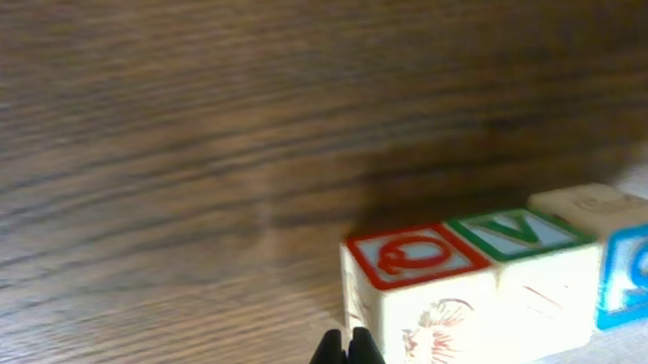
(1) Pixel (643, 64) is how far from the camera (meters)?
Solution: Close to 0.127 m.
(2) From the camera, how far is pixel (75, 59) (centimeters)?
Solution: That's 9.5 cm.
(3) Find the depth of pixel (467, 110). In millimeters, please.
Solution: That's 118 mm.
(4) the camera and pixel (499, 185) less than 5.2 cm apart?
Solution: No.
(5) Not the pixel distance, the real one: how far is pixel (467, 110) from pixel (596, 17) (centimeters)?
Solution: Close to 4.7 cm.
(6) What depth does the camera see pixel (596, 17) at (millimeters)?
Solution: Maybe 120 mm.
